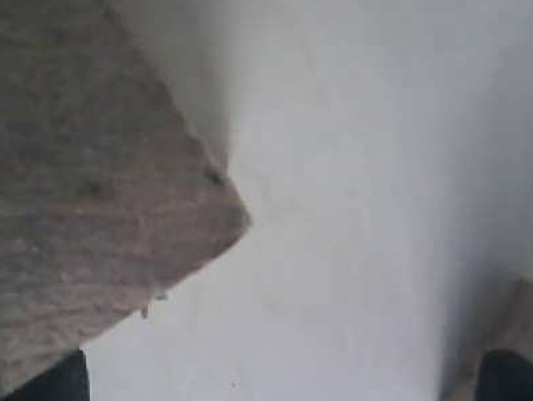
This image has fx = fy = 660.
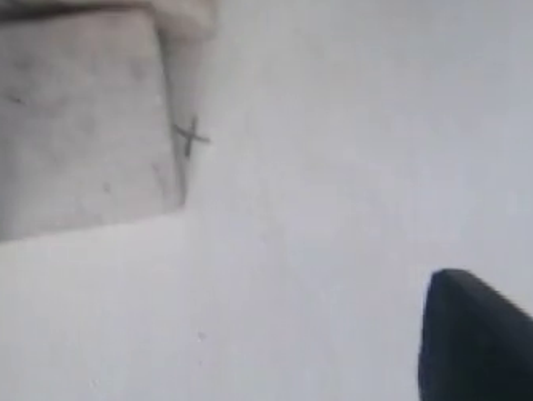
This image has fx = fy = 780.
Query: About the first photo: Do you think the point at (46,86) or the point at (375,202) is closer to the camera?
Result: Closer: the point at (46,86)
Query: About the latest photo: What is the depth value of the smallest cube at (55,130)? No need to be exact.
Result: The camera is 13 cm from the smallest cube at (55,130).
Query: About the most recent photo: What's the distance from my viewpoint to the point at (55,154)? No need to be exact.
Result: The point at (55,154) sits about 13 cm away.
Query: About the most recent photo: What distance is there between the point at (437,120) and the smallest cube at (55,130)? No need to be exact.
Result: Roughly 9 cm.
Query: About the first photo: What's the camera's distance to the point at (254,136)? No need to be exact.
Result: Depth: 14 cm.
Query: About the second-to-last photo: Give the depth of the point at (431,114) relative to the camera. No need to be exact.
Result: 14 cm or so.
